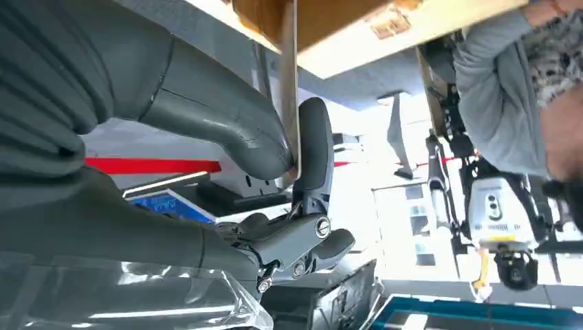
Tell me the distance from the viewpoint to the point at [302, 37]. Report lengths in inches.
roughly 9.5 inches

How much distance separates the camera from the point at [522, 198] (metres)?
roughly 1.504 metres

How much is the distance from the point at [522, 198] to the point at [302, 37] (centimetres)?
roughly 174.3 centimetres

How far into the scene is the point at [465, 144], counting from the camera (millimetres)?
roughly 1658 millimetres

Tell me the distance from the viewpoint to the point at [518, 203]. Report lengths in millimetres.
roughly 1498 millimetres

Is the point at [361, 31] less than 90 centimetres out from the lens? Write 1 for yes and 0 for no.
1

